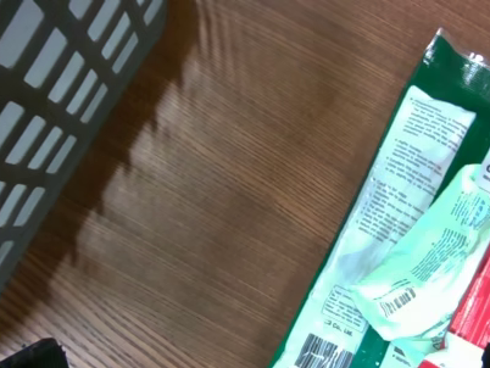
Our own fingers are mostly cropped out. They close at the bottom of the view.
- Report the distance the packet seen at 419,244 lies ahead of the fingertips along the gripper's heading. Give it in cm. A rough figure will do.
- 15 cm.
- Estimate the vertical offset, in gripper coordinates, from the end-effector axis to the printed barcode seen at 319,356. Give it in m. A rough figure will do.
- It's 0.13 m down in the gripper's frame.
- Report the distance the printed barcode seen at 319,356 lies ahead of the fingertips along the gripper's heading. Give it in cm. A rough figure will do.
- 13 cm.
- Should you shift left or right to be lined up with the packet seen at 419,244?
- Right, no doubt.
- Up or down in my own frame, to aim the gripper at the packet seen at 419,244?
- Move the gripper down.
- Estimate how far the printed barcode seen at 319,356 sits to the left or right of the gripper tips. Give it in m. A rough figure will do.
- From here, 0.03 m right.
